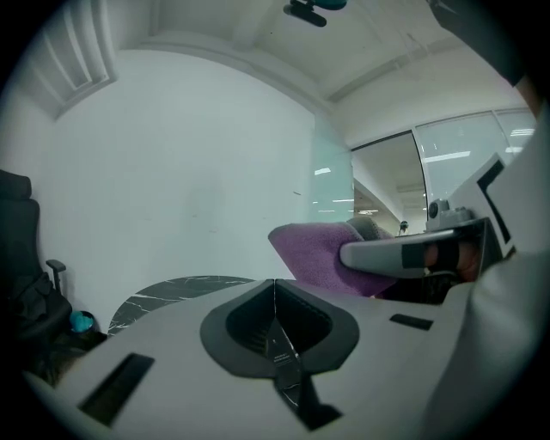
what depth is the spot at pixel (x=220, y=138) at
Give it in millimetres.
Roughly 784 millimetres.

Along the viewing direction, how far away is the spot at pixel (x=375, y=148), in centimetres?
Roughly 164.3 centimetres.

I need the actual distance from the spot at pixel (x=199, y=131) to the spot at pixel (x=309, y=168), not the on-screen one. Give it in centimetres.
Roughly 95.3 centimetres.

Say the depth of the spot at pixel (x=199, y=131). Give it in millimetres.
Roughly 710 millimetres.

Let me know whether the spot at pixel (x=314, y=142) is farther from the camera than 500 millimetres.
Yes.

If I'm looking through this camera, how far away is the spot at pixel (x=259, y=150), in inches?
Roughly 36.6 inches.

